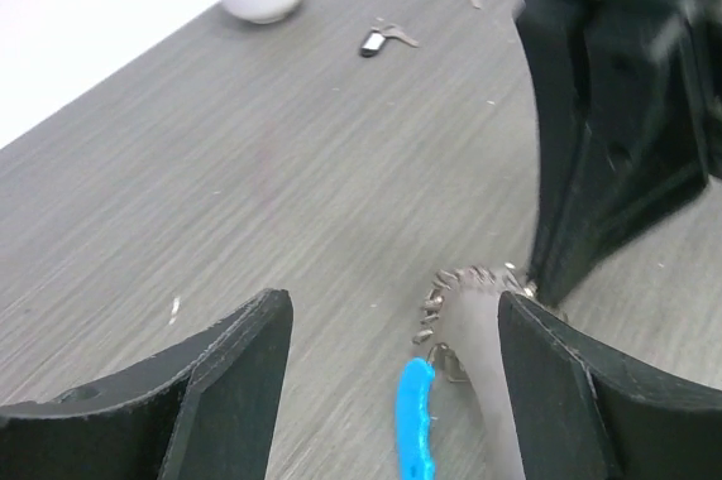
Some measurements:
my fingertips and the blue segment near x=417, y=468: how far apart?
15.1 cm
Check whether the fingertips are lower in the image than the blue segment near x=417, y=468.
no
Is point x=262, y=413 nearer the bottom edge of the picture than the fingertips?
yes
